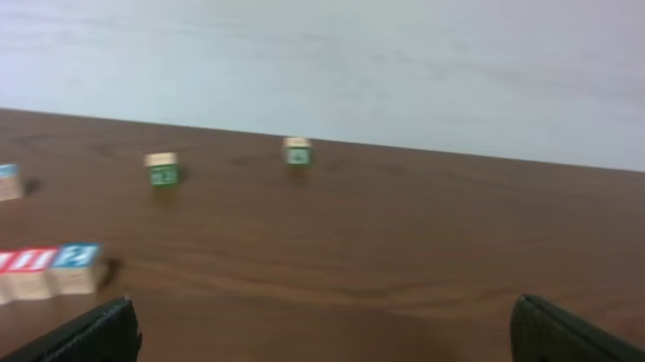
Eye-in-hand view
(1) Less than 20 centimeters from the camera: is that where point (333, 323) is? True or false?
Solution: false
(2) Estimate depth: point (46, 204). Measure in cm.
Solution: 41.1 centimeters
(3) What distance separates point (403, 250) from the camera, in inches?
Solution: 15.9 inches
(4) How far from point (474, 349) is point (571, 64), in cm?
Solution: 46.9 centimeters
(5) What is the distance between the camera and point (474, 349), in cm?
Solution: 30.5 centimeters
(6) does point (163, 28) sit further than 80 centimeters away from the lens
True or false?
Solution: false
